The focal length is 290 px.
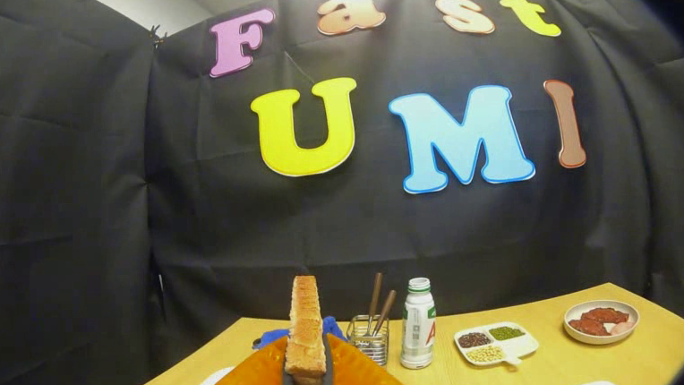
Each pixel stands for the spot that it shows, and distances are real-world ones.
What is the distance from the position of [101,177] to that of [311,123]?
2.308 feet

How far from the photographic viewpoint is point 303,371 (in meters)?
0.091

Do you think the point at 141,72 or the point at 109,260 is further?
the point at 141,72

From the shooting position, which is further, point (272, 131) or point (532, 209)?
point (272, 131)

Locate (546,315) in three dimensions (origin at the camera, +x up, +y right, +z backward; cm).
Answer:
(-33.8, 54.8, -55.7)

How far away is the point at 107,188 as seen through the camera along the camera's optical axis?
73.5 centimetres

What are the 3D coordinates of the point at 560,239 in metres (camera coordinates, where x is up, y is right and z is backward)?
(-0.128, 0.636, -0.658)

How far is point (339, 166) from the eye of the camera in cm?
79.7

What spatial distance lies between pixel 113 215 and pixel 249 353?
67.4 cm

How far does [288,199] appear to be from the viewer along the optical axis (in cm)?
81.9

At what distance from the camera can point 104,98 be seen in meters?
0.712

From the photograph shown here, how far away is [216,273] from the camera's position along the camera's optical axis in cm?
84.9

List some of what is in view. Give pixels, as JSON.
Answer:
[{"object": "table", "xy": [633, 372]}]

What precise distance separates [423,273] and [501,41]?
854mm

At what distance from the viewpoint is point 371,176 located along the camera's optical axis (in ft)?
2.548

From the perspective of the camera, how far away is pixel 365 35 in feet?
2.644

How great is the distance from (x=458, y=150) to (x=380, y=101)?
264mm
